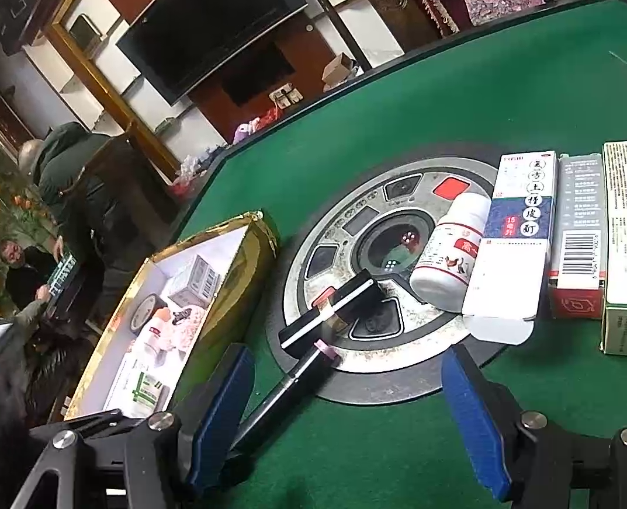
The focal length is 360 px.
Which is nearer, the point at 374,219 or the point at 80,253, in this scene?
the point at 374,219

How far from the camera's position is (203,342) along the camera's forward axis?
0.254 metres

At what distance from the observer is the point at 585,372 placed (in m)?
0.119

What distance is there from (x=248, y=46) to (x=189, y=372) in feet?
7.631

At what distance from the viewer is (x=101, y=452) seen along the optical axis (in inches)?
2.74

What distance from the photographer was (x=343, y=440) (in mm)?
175

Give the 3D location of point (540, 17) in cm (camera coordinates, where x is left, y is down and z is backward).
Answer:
(-33.1, -36.4, -37.6)

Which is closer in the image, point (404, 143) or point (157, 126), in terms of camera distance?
point (404, 143)

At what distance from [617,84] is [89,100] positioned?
3.242 meters

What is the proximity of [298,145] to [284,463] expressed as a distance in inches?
17.33

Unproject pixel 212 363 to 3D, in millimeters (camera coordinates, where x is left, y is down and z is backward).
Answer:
(77, 82, -258)

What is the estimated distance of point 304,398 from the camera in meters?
0.210

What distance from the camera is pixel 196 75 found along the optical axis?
7.024 ft

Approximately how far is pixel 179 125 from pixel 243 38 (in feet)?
3.179

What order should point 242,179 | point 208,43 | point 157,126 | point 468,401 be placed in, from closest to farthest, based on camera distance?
point 468,401 → point 242,179 → point 208,43 → point 157,126

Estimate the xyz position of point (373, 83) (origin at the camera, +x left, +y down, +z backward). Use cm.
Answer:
(-9.3, -27.8, -53.3)

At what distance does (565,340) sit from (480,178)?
0.472ft

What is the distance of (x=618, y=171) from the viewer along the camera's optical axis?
4.80 inches

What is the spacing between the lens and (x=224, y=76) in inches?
87.54

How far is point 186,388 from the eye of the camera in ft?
0.758

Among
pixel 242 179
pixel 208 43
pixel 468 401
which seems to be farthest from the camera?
pixel 208 43

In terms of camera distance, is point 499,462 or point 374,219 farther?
point 374,219

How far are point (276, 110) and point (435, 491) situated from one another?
2.495 meters
